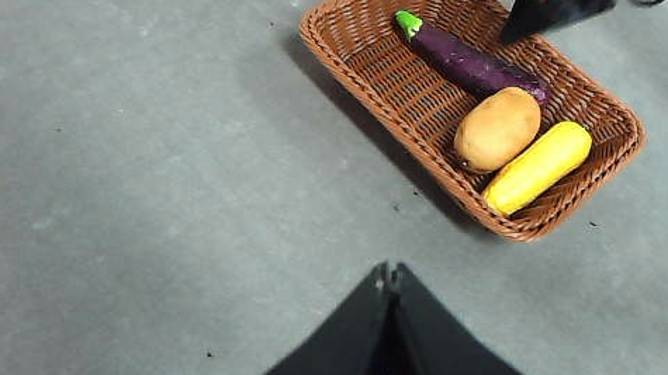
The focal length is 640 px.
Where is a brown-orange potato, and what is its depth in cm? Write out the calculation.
Position in the image: (499, 128)
Edges: (460, 159), (534, 100)
Size in pixels = √((534 - 460)² + (159 - 100)²) = 95 px
Real size ≈ 8.8 cm
Distance = focal length × real size / size in pixels = 640 × 8.8 / 95 = 59.3 cm
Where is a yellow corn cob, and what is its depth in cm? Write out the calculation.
Position in the image: (537, 167)
Edges: (523, 151), (552, 186)
Size in pixels = √((552 - 523)² + (186 - 151)²) = 45 px
Real size ≈ 3.8 cm
Distance = focal length × real size / size in pixels = 640 × 3.8 / 45 = 54.0 cm
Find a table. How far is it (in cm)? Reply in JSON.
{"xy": [142, 99], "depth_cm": 58.8}
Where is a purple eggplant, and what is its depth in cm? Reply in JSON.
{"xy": [471, 63], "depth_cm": 61.6}
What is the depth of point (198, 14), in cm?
66.1
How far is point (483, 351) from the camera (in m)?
0.09
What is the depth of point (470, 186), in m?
0.51
